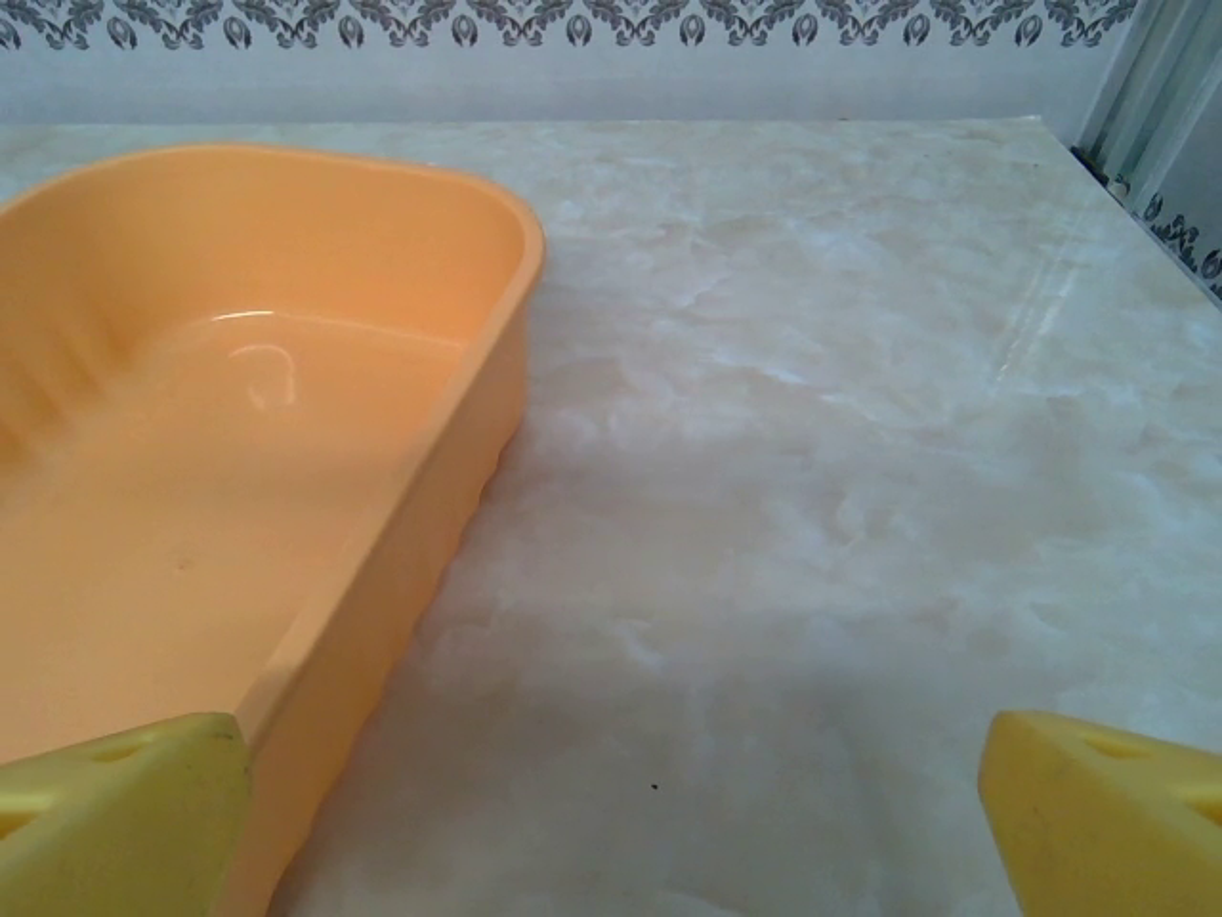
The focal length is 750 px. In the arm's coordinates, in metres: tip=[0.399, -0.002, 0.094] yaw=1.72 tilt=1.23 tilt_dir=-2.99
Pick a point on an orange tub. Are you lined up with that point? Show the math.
Orange tub: pixel (230, 459)
Where the gripper would land if lowered vertically: below the picture
Error right in the picture ≈ -0.119 m
Error up in the picture ≈ 0.127 m
Picture right, in the arm's axes = (cos(yaw), sin(yaw)) = (cos(1.72), sin(1.72)) = (-0.149, 0.989)
Picture up, in the arm's axes = (-sin(yaw), cos(yaw)) = (-0.989, -0.149)
Move = error right × picture right + error up × picture up = -0.119 × (-0.149, 0.989) + 0.127 × (-0.989, -0.149) = (-0.108, -0.137) m
New position = tip + move = (0.399, -0.002) + (-0.108, -0.137) = (0.291, -0.139) m
Length of the move = √((-0.108)² + (-0.137)²) = 0.174 m
Lined up (within 0.02 m)? 0.174 ≥ 0.02, so no
